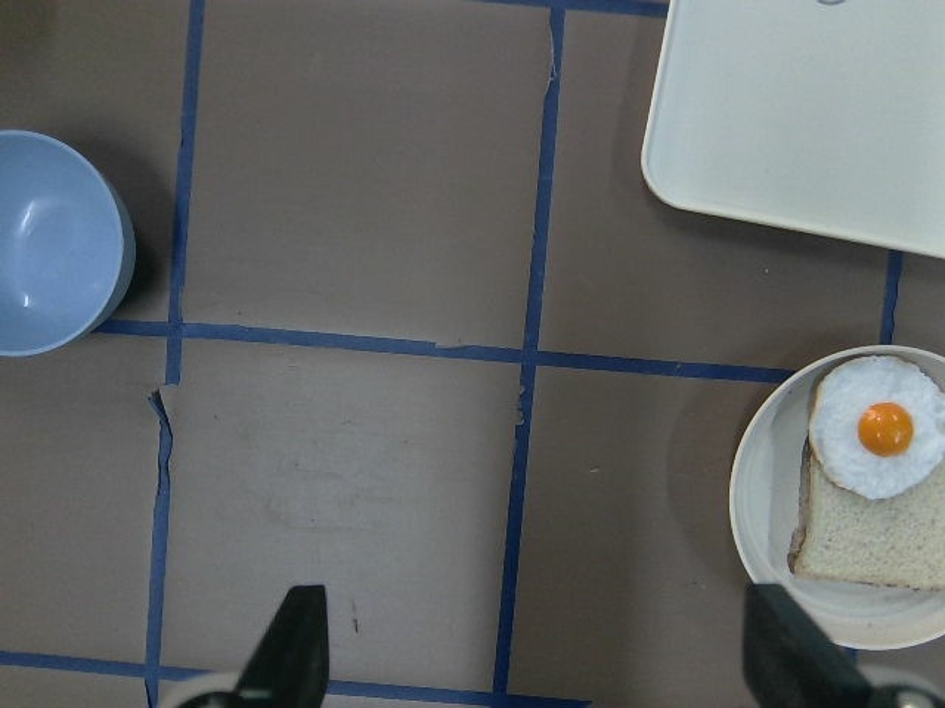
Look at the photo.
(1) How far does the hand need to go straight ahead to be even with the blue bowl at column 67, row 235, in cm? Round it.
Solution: 31 cm.
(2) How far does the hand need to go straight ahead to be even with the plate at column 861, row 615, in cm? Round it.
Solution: 29 cm.
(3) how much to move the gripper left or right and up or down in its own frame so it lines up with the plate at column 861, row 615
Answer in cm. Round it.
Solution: Right by 24 cm / down by 15 cm.
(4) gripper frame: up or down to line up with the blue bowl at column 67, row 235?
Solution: Up.
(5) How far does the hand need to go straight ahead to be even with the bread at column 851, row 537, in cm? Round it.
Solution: 28 cm.
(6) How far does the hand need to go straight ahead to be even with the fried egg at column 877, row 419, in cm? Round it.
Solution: 27 cm.
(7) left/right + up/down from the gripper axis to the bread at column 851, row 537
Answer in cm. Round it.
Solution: Right by 23 cm / down by 9 cm.
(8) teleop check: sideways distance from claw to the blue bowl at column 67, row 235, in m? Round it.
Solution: Left by 0.29 m.
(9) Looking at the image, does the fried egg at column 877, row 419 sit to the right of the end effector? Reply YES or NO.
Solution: YES.
